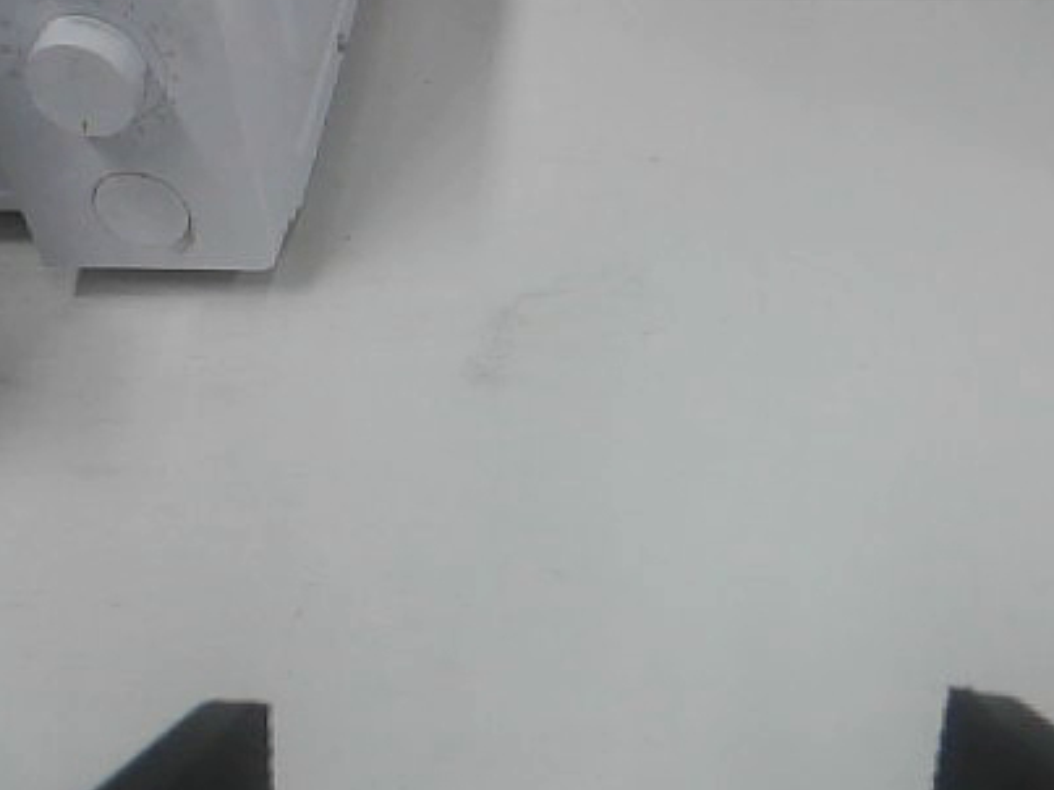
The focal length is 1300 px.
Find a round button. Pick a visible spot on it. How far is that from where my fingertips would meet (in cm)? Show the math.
Where the fingertips would meet: pixel (604, 789), depth ≈ 12.0 cm
Round button: pixel (139, 207), depth ≈ 50.0 cm
Forward = object depth − fingertip depth = 50.0 − 12.0 = 38.0 cm
Right of the fingertips ≈ -17.7 cm
Down from the fingertips ≈ -12.4 cm
Total distance = √(forward² + right² + down²) = √(38.0² + (-17.7)² + (-12.4)²) = 43.7 cm
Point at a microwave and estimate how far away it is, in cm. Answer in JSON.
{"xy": [98, 56], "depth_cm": 43.8}
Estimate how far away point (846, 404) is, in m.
0.50
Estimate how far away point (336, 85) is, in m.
0.64
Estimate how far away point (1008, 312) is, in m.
0.54
